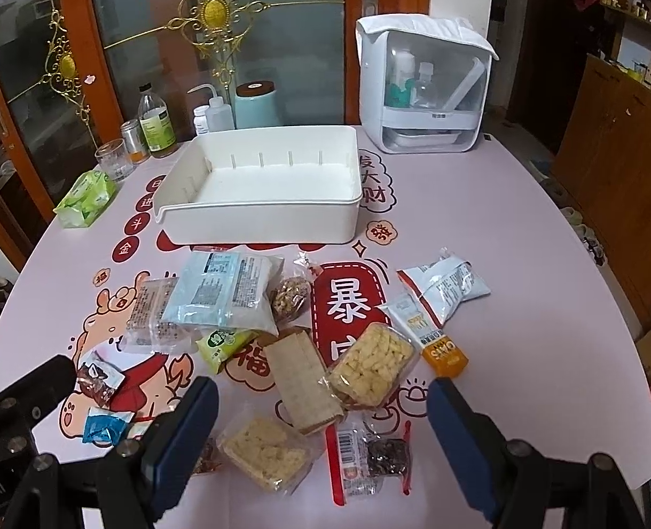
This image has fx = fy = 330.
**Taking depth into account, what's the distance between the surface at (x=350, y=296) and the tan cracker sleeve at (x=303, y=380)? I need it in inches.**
5.3 in

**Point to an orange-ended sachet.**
(x=433, y=340)

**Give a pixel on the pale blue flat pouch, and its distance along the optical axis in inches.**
(x=225, y=294), 14.4 in

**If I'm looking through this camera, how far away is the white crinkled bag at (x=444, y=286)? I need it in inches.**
14.9 in

